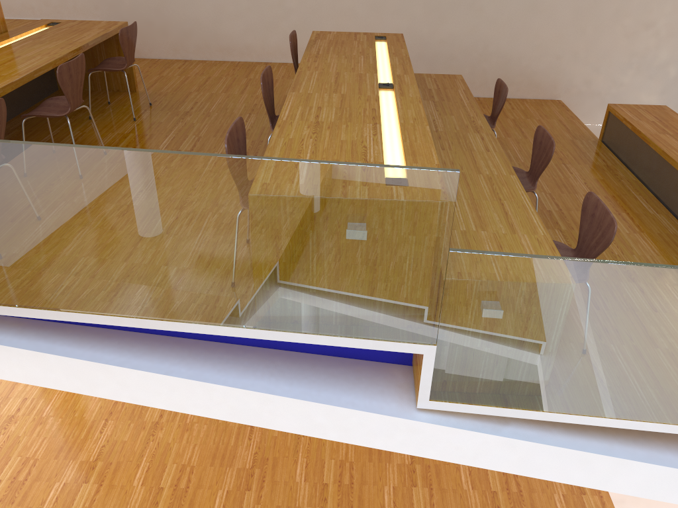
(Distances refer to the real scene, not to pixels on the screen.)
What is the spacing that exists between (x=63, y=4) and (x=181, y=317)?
526cm

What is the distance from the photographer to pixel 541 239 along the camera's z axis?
102 inches

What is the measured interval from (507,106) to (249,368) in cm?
473

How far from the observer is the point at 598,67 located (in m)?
6.37

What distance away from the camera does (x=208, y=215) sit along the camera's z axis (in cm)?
222

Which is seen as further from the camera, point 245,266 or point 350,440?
point 350,440

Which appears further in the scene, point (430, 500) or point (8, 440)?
point (8, 440)

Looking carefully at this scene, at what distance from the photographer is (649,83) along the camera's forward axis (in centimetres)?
644

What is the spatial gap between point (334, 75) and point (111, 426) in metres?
3.97

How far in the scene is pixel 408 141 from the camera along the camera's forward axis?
2.73 metres

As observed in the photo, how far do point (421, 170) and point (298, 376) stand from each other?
119 cm

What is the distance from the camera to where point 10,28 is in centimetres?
588

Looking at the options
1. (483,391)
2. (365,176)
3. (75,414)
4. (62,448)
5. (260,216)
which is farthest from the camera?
(75,414)

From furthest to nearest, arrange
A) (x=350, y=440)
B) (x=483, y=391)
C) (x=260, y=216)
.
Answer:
(x=350, y=440) > (x=483, y=391) > (x=260, y=216)

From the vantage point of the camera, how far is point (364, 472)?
5025 mm

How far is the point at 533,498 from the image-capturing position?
4841mm

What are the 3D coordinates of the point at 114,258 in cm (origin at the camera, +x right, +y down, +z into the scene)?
(-91, 2, 238)

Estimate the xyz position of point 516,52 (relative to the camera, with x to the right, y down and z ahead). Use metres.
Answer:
(1.91, -2.17, 6.32)

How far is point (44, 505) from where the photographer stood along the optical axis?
4.86m

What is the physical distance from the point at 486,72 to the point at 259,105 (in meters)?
2.75

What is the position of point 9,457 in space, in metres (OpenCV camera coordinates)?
(-2.95, 1.83, 5.26)

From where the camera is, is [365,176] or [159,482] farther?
[159,482]

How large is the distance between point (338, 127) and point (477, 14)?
403 centimetres
